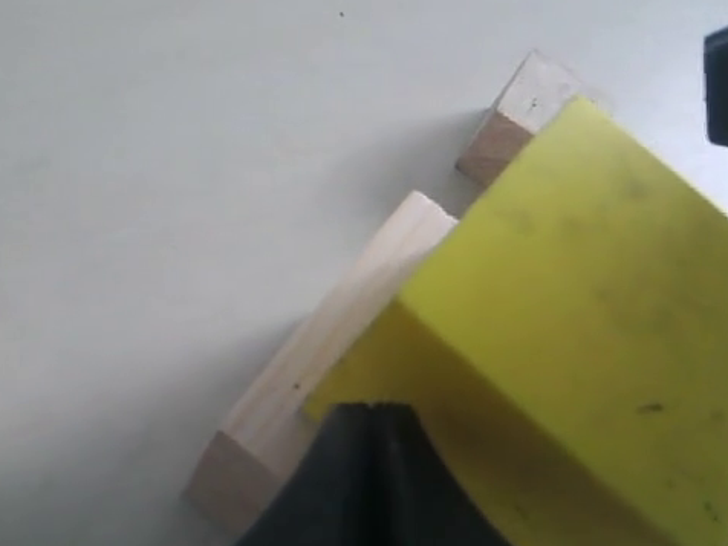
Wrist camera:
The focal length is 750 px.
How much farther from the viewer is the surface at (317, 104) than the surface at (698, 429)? About 18.0 centimeters.
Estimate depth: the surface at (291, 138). 28.4 centimeters or so.
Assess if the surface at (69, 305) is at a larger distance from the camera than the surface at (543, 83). No
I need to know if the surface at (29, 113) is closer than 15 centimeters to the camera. No
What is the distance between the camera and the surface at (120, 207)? The camera is 25.1 centimeters from the surface at (120, 207).
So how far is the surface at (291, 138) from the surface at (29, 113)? Just about 9.0 centimeters.
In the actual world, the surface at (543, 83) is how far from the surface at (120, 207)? Around 16.0 centimeters.
